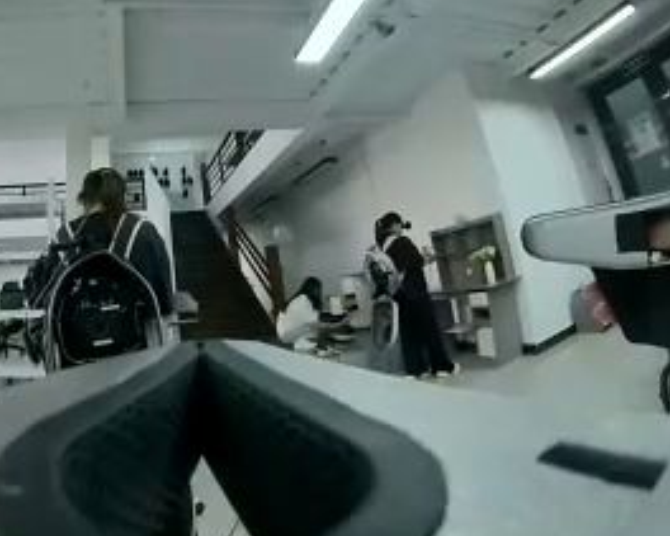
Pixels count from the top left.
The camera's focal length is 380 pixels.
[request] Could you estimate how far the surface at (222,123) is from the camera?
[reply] Depth: 141.6 in.
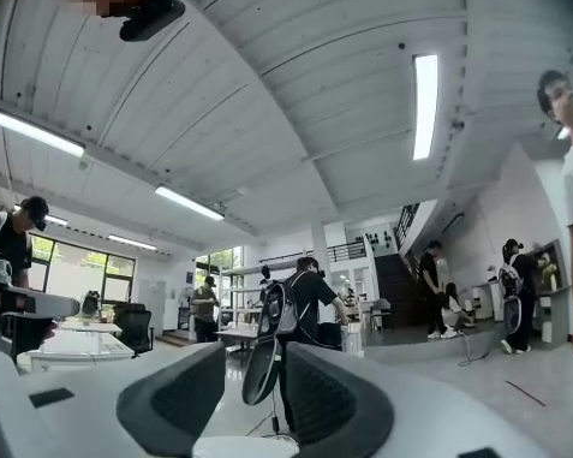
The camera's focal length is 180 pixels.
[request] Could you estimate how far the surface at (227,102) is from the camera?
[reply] Depth: 65.5 in.
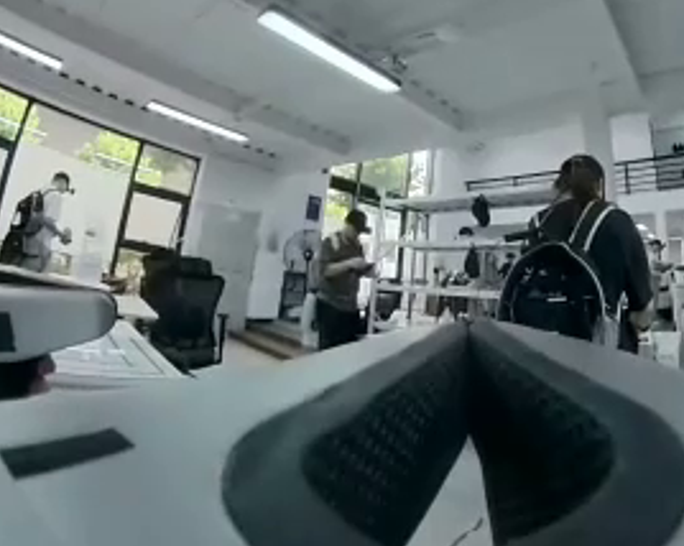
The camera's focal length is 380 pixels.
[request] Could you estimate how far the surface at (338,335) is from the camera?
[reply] Depth: 145.7 in.
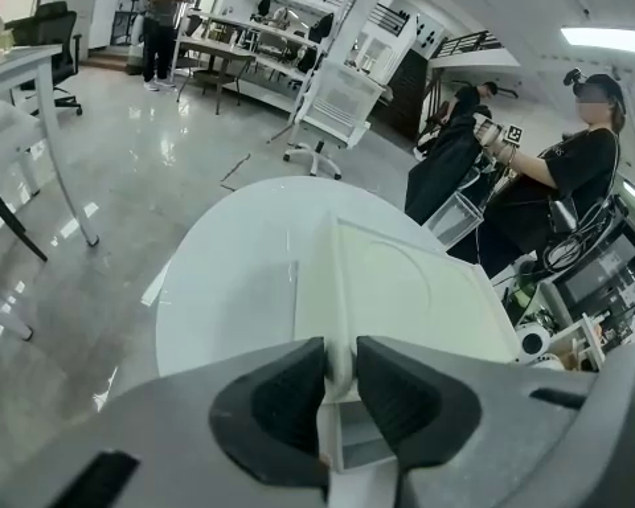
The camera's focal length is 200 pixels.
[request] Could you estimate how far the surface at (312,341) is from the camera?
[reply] Depth: 4.1 in.
